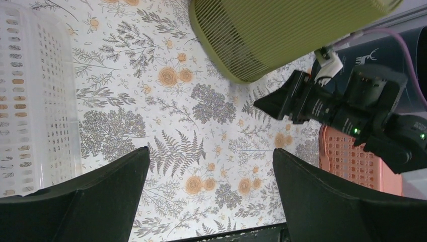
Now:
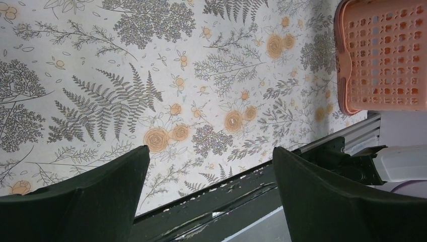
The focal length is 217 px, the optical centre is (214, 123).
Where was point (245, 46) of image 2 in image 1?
[261, 136]
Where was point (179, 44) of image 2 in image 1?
[223, 125]
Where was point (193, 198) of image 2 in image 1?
[204, 240]
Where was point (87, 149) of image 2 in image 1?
[152, 178]
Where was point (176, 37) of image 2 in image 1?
[223, 121]
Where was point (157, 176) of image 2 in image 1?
[187, 213]
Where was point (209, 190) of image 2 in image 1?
[217, 237]
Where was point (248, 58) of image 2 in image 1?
[262, 145]
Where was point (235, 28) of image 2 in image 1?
[257, 124]
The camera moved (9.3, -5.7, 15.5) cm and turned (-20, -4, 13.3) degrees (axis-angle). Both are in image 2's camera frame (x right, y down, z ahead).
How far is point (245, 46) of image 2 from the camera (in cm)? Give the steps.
In image 1: (261, 136)
Lens distortion: small
With the camera's turn undone = (261, 136) rotated by (20, 4, -13.3) degrees = (273, 44)
Shift in x = 273 - 245 = 28 px
Pixels from centre = 273 - 214 = 59 px
Depth = (focal length * move right - pixels from centre * move ahead) / shift = (217 * 9.3 - 59 * 15.5) / 28 = (2018.1 - 914.5) / 28 = 1103.6 / 28 = 39.4 cm
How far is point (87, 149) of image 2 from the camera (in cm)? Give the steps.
In image 1: (152, 178)
Lens distortion: small
With the camera's turn undone = (152, 178) rotated by (20, 4, -13.3) degrees = (175, 112)
Shift in x = 175 - 87 = 88 px
Pixels from centre = 175 - 214 = -39 px
Depth = (focal length * move right - pixels from centre * move ahead) / shift = (217 * 9.3 - (-39) * 15.5) / 88 = (2018.1 - (-604.5)) / 88 = 2622.6 / 88 = 29.8 cm
